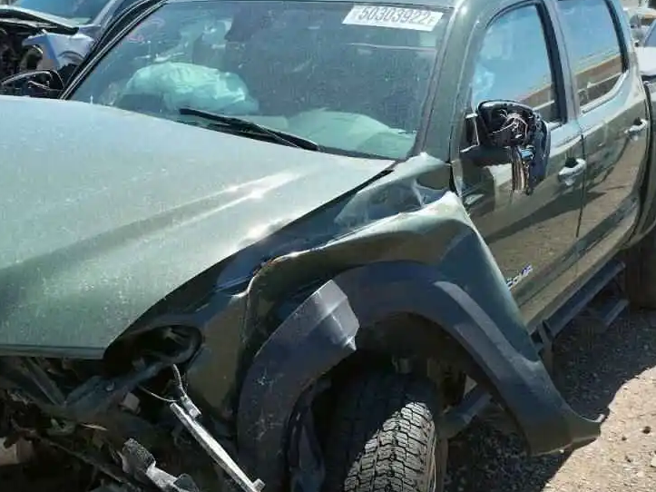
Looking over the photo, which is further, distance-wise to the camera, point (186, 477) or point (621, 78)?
point (621, 78)

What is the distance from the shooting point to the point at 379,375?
257 cm

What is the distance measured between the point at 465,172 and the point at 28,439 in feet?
5.16

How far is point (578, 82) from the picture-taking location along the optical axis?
4.05m

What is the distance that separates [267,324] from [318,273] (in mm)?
211

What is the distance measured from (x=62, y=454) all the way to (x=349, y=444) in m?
0.91

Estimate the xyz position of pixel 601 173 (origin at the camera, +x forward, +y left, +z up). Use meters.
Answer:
(4.12, -1.19, 0.31)

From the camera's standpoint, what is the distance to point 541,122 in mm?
3066

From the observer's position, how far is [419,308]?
2.46 m

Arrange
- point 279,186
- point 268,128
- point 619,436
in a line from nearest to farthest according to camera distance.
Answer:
point 279,186 → point 268,128 → point 619,436

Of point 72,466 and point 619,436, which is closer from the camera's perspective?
point 72,466

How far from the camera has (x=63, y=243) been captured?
83.1 inches

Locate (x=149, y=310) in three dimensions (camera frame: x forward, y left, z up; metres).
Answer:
(1.98, 0.40, -0.14)

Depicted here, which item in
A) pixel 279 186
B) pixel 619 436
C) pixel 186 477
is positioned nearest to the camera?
pixel 186 477

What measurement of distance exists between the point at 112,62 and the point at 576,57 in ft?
6.59

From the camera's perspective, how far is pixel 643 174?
190 inches

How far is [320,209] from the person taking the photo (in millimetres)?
2374

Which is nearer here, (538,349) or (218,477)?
(218,477)

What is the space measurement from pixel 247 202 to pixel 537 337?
1.85 meters

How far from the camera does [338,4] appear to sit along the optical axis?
11.0 ft

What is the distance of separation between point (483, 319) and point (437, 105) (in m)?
0.74

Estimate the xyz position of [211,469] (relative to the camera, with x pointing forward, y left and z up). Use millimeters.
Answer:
(2002, 260, -503)

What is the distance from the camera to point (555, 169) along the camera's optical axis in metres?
3.61
